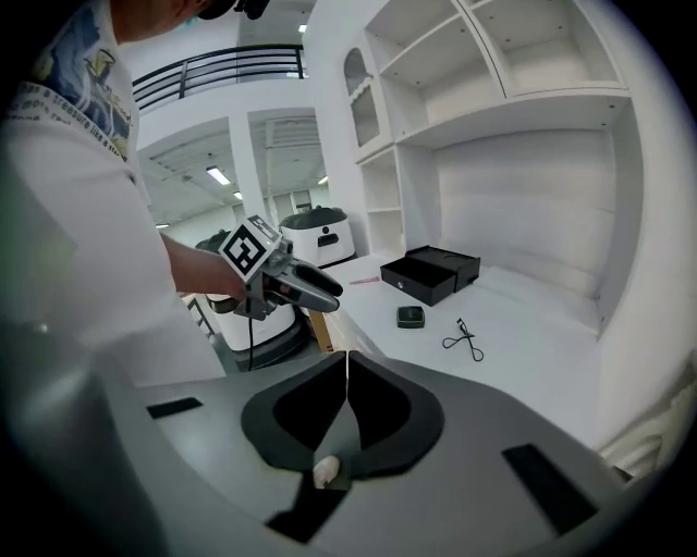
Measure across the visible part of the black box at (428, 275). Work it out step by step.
Physical size ~ 29.3 cm
Edges: (384, 265), (468, 284)
Apparent size = sqrt((468 - 384)**2 + (284 - 265)**2) = 86 px
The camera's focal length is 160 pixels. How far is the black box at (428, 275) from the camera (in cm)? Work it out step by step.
Depth = focal length * physical size / apparent size = 160 * 29.3 / 86 = 54.5 cm
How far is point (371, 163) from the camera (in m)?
0.708
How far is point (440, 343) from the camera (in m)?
0.304
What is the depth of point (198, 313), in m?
1.936
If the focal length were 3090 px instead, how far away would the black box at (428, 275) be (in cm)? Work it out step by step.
Depth = focal length * physical size / apparent size = 3090 * 29.3 / 86 = 1052.8 cm
